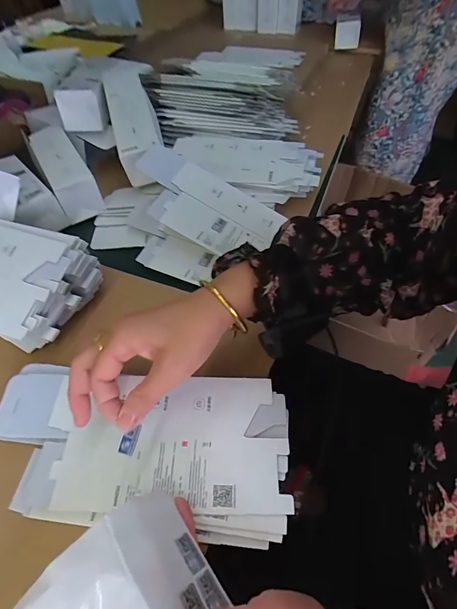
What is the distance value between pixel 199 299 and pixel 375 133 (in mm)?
1070

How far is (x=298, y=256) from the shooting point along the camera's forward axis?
0.30 meters

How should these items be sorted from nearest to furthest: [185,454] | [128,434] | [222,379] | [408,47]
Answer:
[128,434], [185,454], [222,379], [408,47]

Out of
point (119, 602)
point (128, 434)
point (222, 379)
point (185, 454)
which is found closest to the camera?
point (119, 602)

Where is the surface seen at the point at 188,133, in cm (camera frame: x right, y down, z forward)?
(-7.6, -32.4, 63.6)

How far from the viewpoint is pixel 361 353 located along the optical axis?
914 mm

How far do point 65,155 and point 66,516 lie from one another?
0.49 metres

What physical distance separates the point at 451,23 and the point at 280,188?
2.361ft

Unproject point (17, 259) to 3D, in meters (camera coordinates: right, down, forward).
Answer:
(-0.246, -0.053, 0.390)

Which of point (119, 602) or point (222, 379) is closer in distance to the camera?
point (119, 602)

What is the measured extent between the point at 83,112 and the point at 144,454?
1.850ft

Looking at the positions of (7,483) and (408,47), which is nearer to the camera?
(7,483)

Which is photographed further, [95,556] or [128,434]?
[128,434]

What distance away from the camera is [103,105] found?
1.873 feet

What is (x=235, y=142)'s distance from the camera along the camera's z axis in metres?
0.59

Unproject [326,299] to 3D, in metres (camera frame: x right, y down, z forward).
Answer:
(0.097, -0.005, 0.331)

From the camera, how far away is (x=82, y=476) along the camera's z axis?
0.30 metres

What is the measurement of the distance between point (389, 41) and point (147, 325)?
1075 mm

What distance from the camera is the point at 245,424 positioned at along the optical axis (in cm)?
31.8

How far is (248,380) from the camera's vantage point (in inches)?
13.41

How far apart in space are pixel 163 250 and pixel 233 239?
10.1cm

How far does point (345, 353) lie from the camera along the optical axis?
92.6cm

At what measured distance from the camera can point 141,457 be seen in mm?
305
